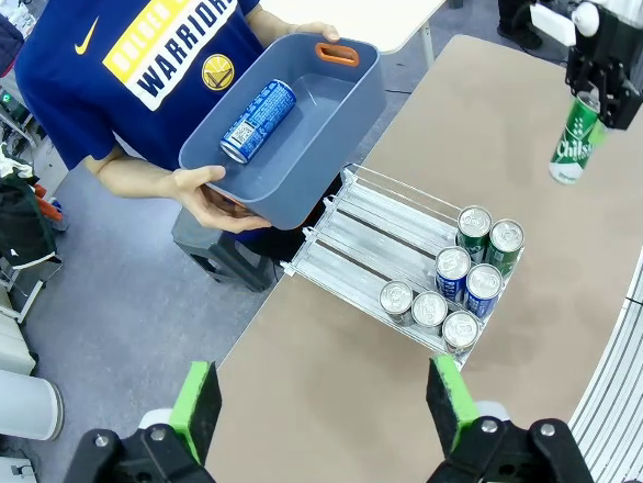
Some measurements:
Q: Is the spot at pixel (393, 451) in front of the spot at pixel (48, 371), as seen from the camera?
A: Yes.
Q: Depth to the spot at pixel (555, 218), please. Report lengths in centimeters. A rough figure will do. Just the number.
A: 65
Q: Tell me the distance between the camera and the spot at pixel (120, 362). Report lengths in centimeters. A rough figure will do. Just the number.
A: 186
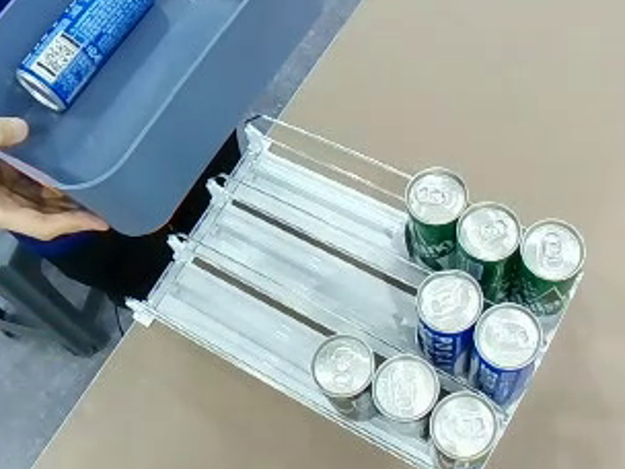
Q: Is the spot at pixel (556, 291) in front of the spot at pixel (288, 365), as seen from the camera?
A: Yes.
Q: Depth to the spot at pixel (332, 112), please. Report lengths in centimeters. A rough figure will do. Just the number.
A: 82
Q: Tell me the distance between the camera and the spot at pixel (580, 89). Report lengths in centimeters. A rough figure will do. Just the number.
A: 78
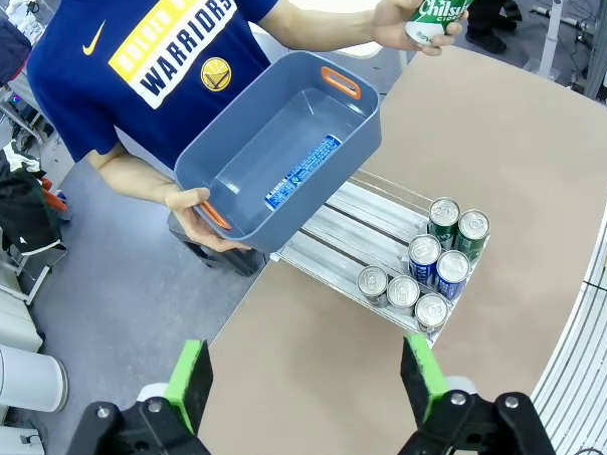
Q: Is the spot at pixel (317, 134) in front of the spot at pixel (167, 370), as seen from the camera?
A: Yes.
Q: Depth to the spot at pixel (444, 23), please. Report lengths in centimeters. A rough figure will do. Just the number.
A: 41
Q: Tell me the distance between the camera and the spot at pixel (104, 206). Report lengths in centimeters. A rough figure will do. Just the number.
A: 236
